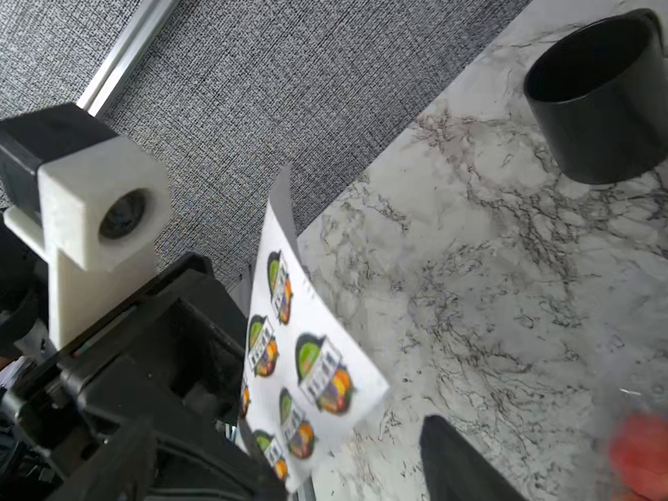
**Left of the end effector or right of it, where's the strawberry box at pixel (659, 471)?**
right

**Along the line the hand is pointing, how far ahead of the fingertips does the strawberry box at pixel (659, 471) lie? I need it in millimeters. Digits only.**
49

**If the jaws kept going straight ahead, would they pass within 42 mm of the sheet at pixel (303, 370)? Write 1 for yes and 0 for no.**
1

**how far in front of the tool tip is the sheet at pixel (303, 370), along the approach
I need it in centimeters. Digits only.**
0.5

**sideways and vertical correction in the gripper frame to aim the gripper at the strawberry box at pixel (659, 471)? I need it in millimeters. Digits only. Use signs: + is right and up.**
191, -90

